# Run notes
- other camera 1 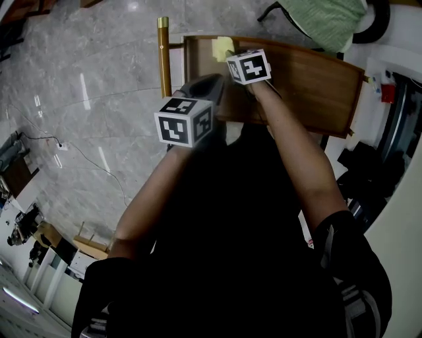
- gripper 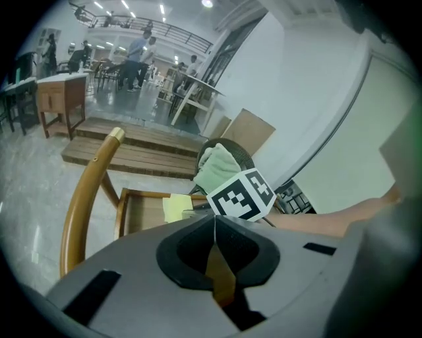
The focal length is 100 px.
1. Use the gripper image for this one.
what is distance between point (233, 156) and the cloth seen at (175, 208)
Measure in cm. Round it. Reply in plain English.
The distance is about 78 cm.
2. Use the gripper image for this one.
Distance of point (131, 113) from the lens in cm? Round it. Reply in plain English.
It's about 110 cm away.
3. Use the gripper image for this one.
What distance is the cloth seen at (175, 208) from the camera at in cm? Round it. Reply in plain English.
22 cm or so.
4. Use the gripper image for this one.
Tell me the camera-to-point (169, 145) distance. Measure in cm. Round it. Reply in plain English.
117 cm from the camera.
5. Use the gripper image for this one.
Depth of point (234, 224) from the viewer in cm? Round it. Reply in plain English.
Close to 8 cm.
